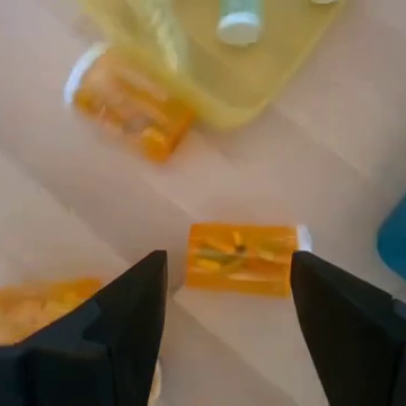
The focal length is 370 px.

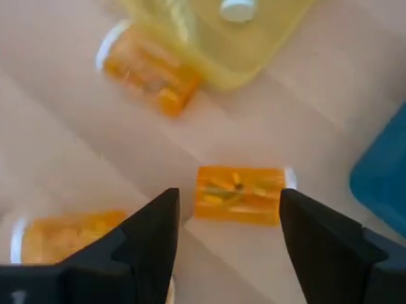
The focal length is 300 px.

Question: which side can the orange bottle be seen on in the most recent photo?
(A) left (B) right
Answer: A

